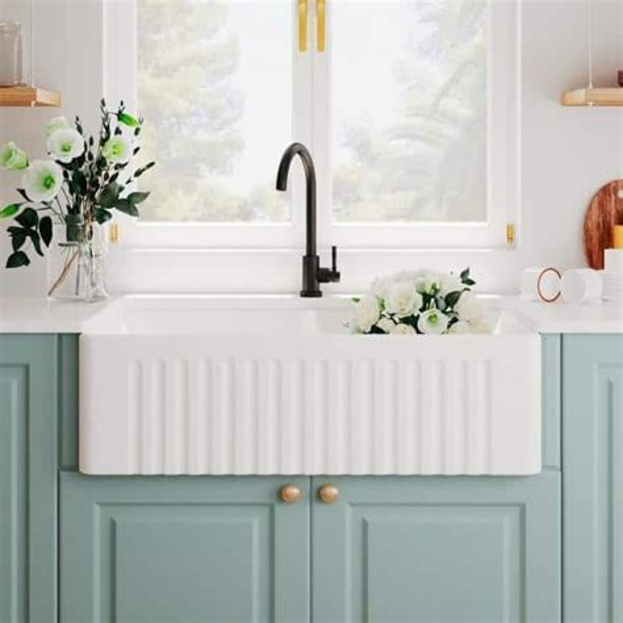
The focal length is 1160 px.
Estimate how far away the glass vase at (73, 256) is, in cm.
263.7
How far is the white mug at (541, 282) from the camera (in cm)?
257.0
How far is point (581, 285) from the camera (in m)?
2.527
